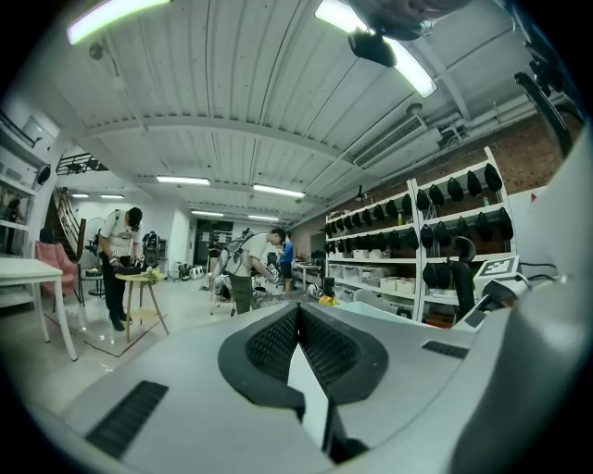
Q: At what distance from the camera does the spot at pixel (x=307, y=143) appear in metres? Digits only.
A: 2.04
Q: Where along the depth axis is the spot at pixel (x=300, y=148), counting from the camera in metres? Digits only.
A: 2.07
Q: Checking: how far is the spot at pixel (x=300, y=148) from the spot at pixel (x=389, y=121) in metres? Digits only.
A: 1.46
Q: Distance of the spot at pixel (x=197, y=293) from the lens in metres? Digits only.
A: 2.94
Q: The spot at pixel (x=187, y=134) to the spot at pixel (x=307, y=143), how far in metres? Digits only.
A: 2.08
Q: Which object has the greater depth, the spot at pixel (x=187, y=134) or the spot at pixel (x=221, y=220)?
A: spot at pixel (x=221, y=220)
